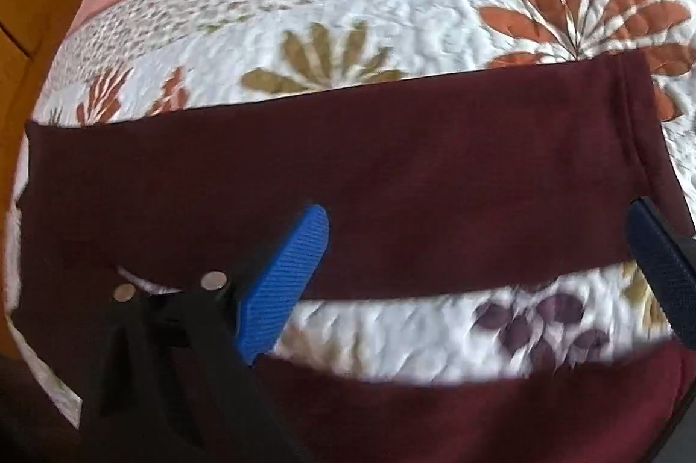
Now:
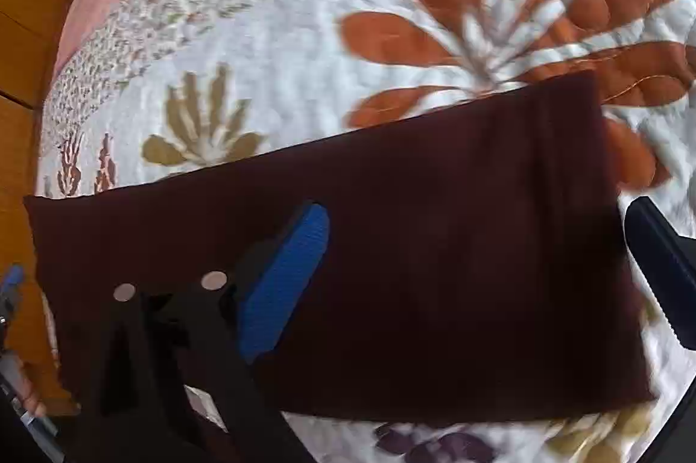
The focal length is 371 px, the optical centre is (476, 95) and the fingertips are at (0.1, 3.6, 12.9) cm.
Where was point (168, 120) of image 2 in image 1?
[284, 58]
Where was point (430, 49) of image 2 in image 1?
[543, 33]
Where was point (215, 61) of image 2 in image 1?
[351, 18]
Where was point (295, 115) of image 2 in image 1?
[442, 60]
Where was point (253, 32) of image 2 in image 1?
[393, 4]
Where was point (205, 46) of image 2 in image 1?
[336, 8]
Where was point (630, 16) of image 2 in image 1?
[659, 29]
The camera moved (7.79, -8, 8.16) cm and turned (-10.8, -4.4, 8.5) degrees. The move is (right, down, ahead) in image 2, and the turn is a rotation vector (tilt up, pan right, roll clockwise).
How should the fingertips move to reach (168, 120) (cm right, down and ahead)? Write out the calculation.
In image 1: (284, 58)
Lens distortion: too large to triangulate
Depth by eye ≈ 19.9 cm
Right of the camera ≈ -22.3 cm
Down from the camera ≈ 1.8 cm
Offset = (right, down, depth) − fingertips = (-22.3, 1.8, 19.9) − (0.1, 3.6, 12.9) = (-22.4, -1.8, 7.0) cm
Would the fingertips close on that exact spot? no
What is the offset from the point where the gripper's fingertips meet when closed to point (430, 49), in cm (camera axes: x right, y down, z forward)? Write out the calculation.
In image 1: (543, 33)
Lens distortion: small
With the camera's turn undone = (543, 33) rotated by (10.8, 4.4, -8.5) degrees = (561, -56)
Parallax in x = 561 − 430 = 131 px
Pixels from centre = 561 − 476 = 85 px
Depth = (focal length × move right − pixels from centre × move ahead) / parallax = (371 × 7.79 − 85 × 8.16) / 131 = (2890.09 − 693.6) / 131 = 2196.49 / 131 = 16.8 cm
Right of the camera = (x − centre x) × depth / focal length = (430 − 476) × 16.8 / 371 = -2.1 cm
Down from the camera = (y − centre y) × depth / focal length = (49 − 95) × 16.8 / 371 = -2.1 cm
Offset = (right, down, depth) − fingertips = (-2.1, -2.1, 16.8) − (0.1, 3.6, 12.9) = (-2.2, -5.7, 3.9) cm
Would the fingertips close on that exact spot? no
